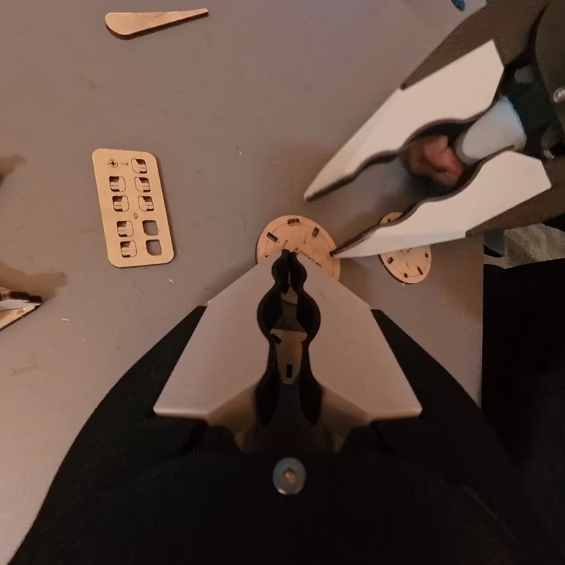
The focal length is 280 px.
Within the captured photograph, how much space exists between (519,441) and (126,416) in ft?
0.720

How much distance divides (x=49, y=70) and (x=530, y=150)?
0.722 ft

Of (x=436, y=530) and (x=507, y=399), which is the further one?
(x=507, y=399)

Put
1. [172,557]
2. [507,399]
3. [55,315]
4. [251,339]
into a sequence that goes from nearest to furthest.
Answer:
[172,557]
[251,339]
[55,315]
[507,399]

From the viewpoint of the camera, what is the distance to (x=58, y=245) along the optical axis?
114mm

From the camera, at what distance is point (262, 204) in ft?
0.516

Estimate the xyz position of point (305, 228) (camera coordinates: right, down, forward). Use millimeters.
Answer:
(14, -32, 164)

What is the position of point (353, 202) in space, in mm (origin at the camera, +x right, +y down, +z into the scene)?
(49, -54, 187)

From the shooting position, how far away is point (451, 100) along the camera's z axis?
123 millimetres

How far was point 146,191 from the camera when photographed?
13.1 cm

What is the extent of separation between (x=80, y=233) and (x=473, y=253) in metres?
0.273

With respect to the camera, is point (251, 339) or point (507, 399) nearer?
point (251, 339)

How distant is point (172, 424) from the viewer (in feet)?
0.207

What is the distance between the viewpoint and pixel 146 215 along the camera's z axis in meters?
0.128

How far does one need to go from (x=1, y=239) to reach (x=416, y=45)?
13.91 inches

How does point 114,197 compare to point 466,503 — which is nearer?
point 466,503

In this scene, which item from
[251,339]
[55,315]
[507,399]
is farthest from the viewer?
[507,399]

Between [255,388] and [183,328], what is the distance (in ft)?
0.110

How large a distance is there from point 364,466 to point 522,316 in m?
0.244

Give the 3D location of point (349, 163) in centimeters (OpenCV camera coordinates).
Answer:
(3.2, -5.7, 13.3)

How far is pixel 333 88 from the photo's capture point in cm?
20.2

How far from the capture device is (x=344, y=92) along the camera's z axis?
0.679ft

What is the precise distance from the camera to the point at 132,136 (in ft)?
0.444
